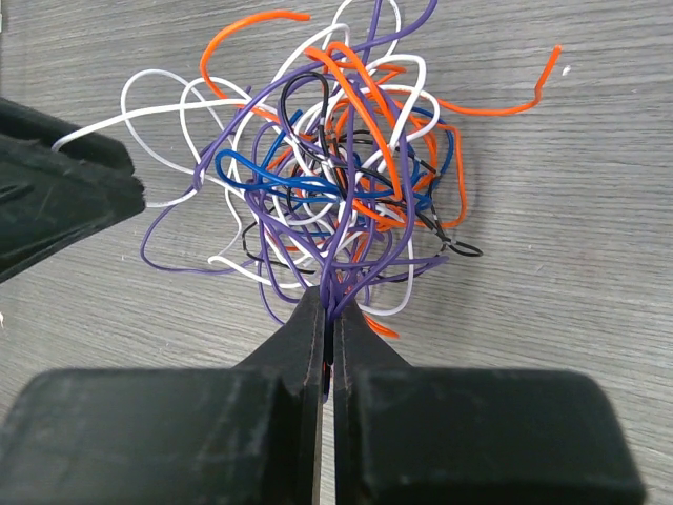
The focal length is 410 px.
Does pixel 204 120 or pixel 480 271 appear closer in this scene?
pixel 480 271

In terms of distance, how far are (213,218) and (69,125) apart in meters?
0.096

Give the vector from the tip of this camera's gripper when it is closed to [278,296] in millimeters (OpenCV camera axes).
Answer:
(-30, 6, 79)

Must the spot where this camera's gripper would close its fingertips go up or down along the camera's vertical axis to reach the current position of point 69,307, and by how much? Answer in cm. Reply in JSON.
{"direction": "down", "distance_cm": 2.4}

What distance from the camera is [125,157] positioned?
6.85 inches

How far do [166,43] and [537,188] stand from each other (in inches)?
9.29

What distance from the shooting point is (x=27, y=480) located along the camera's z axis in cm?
2.9

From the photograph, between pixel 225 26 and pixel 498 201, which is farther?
pixel 225 26

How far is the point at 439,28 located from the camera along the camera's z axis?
18.6cm

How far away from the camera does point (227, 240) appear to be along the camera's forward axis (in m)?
0.243

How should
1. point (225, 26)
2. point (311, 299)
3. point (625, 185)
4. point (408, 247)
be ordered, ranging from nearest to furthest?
point (311, 299), point (625, 185), point (408, 247), point (225, 26)

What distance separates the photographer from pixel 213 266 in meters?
0.247

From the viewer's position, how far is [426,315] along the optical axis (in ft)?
0.635

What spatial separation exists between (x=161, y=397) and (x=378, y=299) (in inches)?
6.86

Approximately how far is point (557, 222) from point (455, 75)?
79mm

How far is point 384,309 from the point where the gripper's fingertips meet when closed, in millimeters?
60

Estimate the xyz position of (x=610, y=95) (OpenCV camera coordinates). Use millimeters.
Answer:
(107, -61, 159)

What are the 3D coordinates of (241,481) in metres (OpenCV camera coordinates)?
(-0.008, 0.018, 0.032)

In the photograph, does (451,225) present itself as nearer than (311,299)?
No

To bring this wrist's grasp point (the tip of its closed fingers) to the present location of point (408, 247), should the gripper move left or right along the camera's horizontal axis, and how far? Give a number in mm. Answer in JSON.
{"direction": "right", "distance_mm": 36}

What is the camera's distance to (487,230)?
0.181m

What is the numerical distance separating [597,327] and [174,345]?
235mm

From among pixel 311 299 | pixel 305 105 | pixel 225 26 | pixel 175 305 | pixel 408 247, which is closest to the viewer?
pixel 311 299

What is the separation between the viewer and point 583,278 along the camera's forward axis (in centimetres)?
16.5

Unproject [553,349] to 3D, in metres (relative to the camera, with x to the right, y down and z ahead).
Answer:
(0.090, 0.041, 0.171)

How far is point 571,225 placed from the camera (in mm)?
167

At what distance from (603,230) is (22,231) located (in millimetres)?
210
